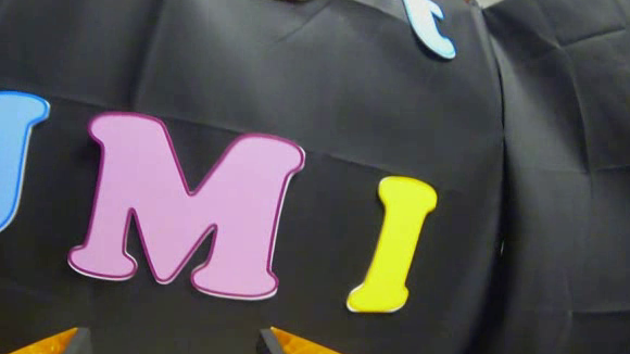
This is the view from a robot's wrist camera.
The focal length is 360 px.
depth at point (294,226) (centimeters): 58.5
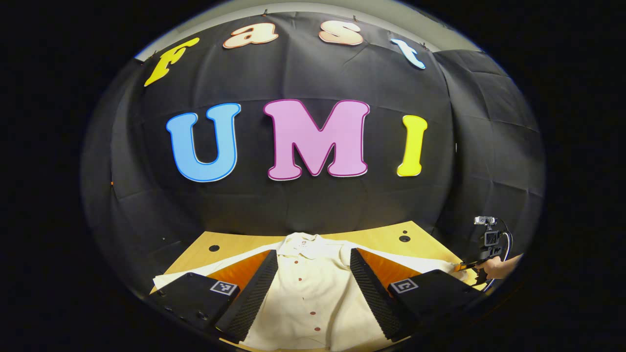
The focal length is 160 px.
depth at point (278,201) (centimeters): 58.5
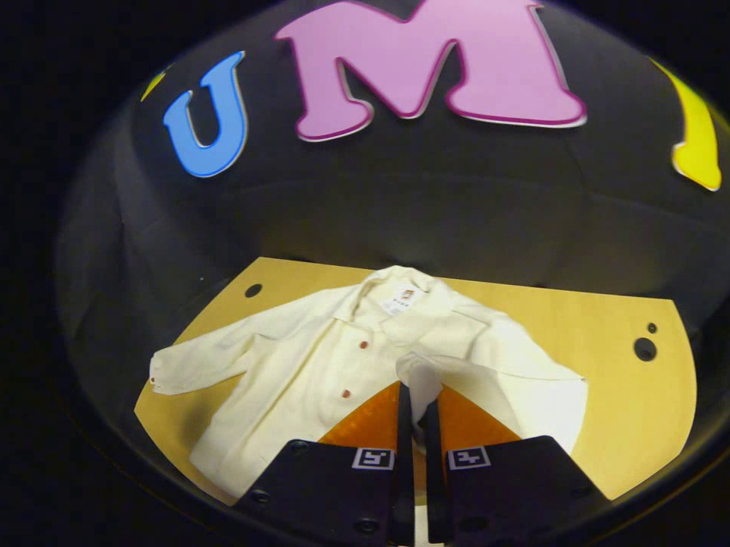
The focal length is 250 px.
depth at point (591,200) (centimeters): 20.1
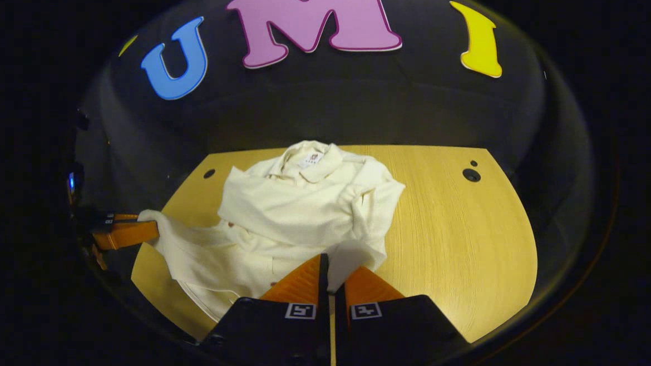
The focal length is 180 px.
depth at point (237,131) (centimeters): 51.9
